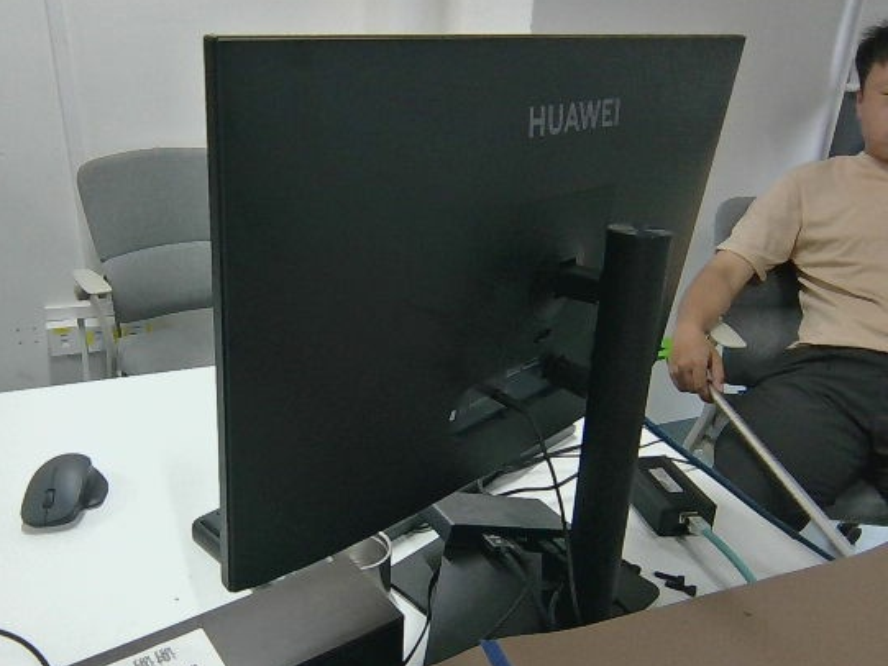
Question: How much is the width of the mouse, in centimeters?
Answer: 8.7

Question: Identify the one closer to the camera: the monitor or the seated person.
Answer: monitor

